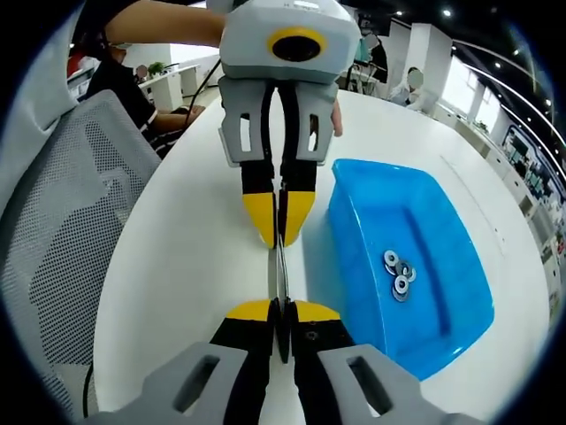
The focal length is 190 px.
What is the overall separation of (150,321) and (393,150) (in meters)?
0.41

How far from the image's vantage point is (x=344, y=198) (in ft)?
0.44

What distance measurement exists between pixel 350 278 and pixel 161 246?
0.531 feet

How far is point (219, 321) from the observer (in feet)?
0.36

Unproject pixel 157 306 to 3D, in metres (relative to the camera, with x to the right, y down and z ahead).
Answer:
(-0.100, 0.071, 0.109)

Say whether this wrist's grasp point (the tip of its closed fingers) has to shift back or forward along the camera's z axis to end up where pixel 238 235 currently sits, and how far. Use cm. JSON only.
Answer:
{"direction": "forward", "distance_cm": 3.2}

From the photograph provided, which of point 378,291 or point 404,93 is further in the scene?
point 404,93

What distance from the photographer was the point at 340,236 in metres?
0.14

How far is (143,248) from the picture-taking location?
13.9 cm

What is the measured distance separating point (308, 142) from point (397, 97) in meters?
2.27

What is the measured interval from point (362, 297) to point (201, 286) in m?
0.12

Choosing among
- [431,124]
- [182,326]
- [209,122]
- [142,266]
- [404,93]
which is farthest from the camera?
[404,93]

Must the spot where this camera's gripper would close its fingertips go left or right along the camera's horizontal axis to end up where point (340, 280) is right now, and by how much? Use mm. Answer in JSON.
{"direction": "right", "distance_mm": 39}

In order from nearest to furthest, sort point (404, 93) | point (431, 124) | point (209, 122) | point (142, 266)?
point (142, 266) → point (209, 122) → point (431, 124) → point (404, 93)

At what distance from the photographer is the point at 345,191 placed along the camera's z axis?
0.422ft

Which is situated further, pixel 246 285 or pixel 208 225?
pixel 208 225

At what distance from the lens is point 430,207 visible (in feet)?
0.51

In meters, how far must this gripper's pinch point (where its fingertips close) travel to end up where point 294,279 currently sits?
0.02

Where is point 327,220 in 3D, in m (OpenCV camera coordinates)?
(0.041, 0.004, 0.174)

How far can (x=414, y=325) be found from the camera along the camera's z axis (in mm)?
107

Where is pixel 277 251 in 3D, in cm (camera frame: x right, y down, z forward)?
(-0.6, 2.9, 14.9)

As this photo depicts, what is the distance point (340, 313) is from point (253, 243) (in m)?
0.09

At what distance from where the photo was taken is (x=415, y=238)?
0.530 ft

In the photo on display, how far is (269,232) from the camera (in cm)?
13.9

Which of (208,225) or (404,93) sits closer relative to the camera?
(208,225)

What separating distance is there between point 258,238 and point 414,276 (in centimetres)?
14.5

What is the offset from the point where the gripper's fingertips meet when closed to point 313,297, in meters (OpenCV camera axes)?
(0.017, -0.002, 0.002)
